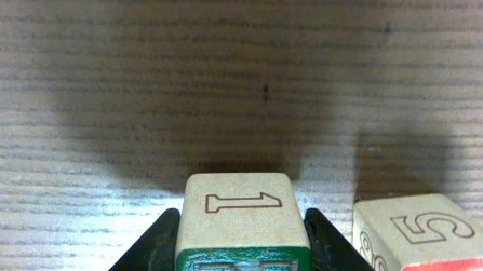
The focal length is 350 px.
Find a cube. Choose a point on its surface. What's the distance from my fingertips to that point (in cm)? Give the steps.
Where the fingertips would meet: pixel (233, 230), depth ~ 9.5 cm
Cube: pixel (242, 253), depth ~ 7.5 cm
Ahead = object depth - fingertip depth = 7.5 - 9.5 = -2.0 cm
Right of the fingertips ~ 0.2 cm
Down from the fingertips ~ -0.2 cm
Distance = sqrt(ahead**2 + right**2 + down**2) = sqrt((-2.0)**2 + 0.2**2 + (-0.2)**2) = 2.0 cm
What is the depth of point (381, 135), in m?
0.11
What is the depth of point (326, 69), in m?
0.10
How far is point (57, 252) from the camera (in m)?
0.11
